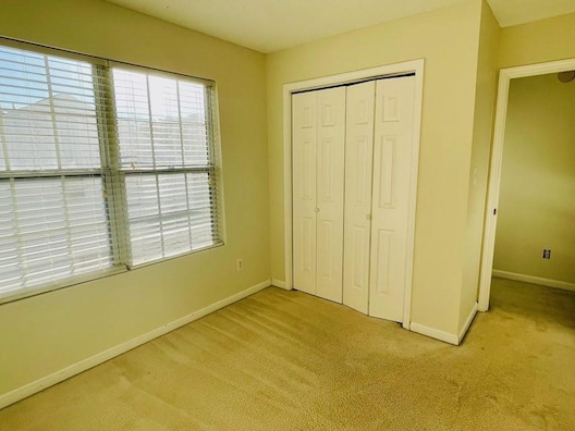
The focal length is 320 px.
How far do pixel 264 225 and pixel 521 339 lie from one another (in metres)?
2.40

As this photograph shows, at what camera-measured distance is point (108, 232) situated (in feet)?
7.38

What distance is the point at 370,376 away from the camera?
6.75 ft

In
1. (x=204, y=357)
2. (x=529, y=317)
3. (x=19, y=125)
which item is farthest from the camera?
(x=529, y=317)

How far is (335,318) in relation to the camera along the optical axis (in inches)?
110

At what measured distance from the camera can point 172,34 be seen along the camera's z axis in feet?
7.89

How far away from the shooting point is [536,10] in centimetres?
211

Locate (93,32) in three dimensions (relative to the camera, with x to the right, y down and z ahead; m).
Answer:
(-1.21, -1.15, 2.02)

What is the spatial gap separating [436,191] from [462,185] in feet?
0.58

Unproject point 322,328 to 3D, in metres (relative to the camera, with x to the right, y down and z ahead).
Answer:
(0.30, 0.92, 2.64)

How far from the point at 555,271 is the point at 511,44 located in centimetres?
237

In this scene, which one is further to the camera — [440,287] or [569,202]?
[569,202]

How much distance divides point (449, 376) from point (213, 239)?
6.88 feet

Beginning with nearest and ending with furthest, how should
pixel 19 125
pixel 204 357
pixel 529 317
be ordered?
pixel 19 125, pixel 204 357, pixel 529 317

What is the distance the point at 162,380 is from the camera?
208 cm

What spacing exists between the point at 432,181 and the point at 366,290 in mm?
1101

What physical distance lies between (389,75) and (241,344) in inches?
92.1

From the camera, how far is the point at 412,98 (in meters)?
2.31

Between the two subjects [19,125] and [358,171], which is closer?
[19,125]

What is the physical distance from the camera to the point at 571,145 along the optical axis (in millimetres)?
3037

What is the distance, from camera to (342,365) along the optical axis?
2.17m

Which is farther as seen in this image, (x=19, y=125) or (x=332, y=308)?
(x=332, y=308)

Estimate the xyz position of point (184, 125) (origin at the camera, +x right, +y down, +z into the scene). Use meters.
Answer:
(-0.83, -0.73, 2.61)
